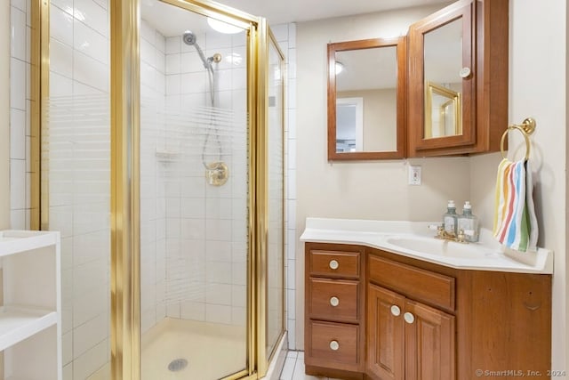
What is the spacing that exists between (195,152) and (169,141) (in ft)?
0.44

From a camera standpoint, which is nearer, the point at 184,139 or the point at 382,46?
the point at 184,139

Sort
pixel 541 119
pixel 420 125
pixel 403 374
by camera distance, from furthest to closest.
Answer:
1. pixel 420 125
2. pixel 403 374
3. pixel 541 119

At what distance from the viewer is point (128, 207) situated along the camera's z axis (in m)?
1.00

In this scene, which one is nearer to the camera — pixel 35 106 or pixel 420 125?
pixel 35 106

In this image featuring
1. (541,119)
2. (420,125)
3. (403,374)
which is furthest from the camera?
(420,125)

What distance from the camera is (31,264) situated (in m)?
0.99

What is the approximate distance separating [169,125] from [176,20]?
1.65ft

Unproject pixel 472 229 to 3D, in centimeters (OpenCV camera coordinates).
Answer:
(102, 21, 141)

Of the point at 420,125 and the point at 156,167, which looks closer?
the point at 156,167

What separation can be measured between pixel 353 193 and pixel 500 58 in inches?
39.4

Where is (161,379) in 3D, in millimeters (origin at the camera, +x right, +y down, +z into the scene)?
(-570, 876, 1202)

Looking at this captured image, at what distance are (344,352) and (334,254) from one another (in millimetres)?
566

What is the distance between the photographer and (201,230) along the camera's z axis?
1.42 metres

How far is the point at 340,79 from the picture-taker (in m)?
1.74

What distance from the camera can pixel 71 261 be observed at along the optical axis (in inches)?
44.7

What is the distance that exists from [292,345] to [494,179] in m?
1.63

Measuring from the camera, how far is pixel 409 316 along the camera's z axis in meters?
1.25

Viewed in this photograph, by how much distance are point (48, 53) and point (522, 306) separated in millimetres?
2142

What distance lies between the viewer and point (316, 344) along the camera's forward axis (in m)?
1.52

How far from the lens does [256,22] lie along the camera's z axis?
1.37 meters

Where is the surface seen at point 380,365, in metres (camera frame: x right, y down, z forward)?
(0.51, 0.93, 1.38)

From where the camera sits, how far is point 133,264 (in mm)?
1030
